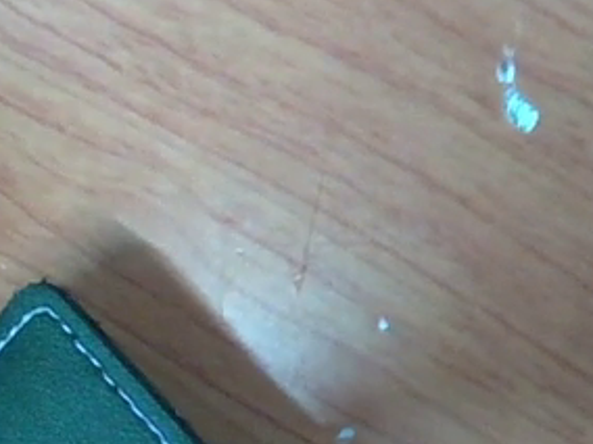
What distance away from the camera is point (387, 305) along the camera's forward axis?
11.3 centimetres

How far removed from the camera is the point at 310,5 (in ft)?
0.38

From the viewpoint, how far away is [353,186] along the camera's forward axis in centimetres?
11.4

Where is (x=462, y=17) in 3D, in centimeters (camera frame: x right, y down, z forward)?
(2.2, -2.6, 10.9)

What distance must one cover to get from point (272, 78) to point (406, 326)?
39 mm

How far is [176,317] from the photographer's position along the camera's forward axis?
12.2cm

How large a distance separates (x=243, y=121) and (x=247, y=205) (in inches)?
0.46

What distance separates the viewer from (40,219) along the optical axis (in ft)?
0.42

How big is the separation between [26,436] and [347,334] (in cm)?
4.7

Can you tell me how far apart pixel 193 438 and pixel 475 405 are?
0.04 meters

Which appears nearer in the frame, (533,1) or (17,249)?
(533,1)

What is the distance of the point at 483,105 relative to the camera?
0.11 meters

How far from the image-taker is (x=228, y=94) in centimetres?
11.9

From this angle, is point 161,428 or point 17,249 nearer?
point 161,428

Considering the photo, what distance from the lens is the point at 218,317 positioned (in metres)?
0.12

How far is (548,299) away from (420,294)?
0.02 metres

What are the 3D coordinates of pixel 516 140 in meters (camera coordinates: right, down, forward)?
(0.029, -0.010, 0.107)

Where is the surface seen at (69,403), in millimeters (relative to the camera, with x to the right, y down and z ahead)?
(-31, 25, 111)

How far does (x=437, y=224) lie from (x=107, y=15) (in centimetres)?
5.7

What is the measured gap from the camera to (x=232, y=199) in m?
0.12
